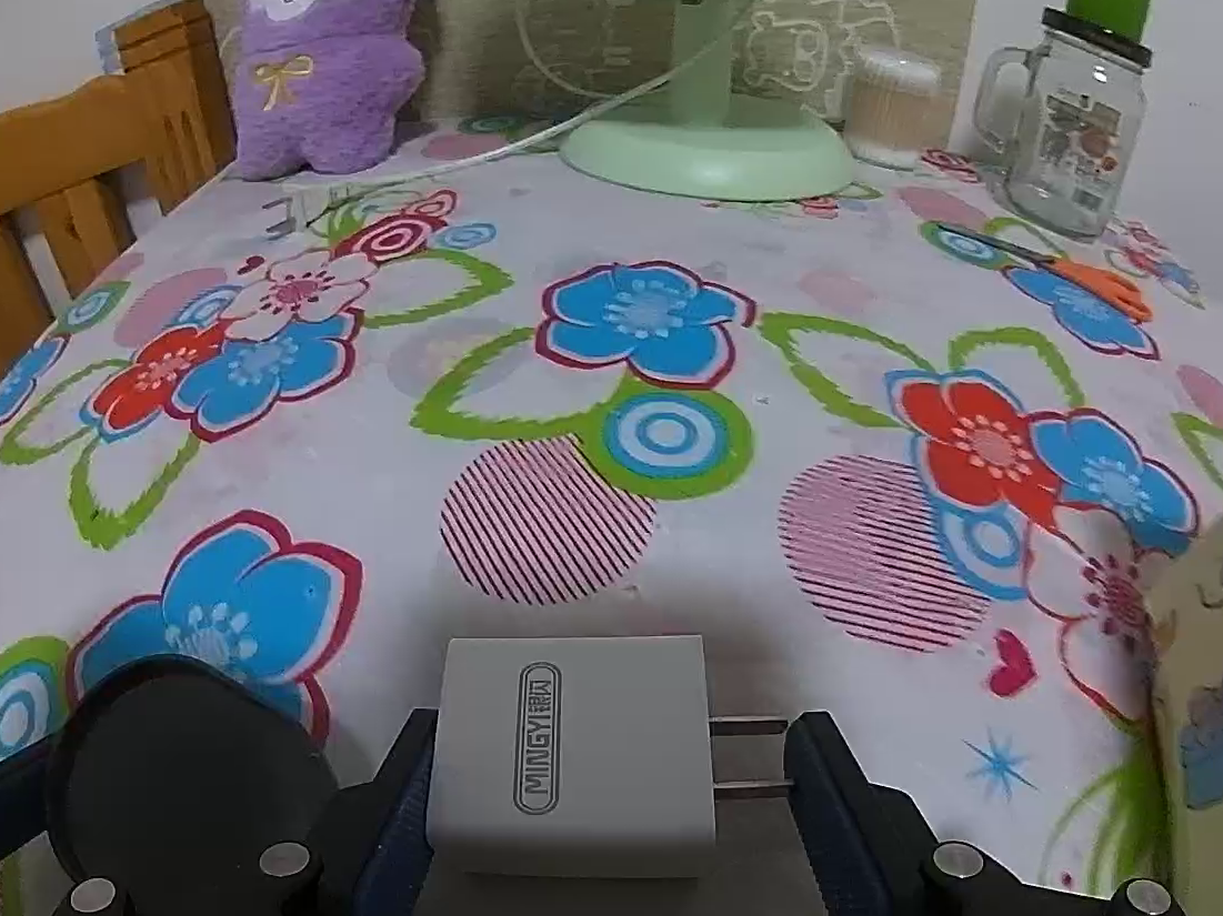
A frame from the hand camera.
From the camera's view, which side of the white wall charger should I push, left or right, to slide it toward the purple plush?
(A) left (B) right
(B)
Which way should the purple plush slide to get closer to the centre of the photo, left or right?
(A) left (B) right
(B)
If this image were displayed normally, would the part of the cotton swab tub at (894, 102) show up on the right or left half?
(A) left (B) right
(B)
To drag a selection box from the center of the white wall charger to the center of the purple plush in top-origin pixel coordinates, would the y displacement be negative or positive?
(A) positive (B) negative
(B)
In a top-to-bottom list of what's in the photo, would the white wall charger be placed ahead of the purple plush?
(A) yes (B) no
(B)
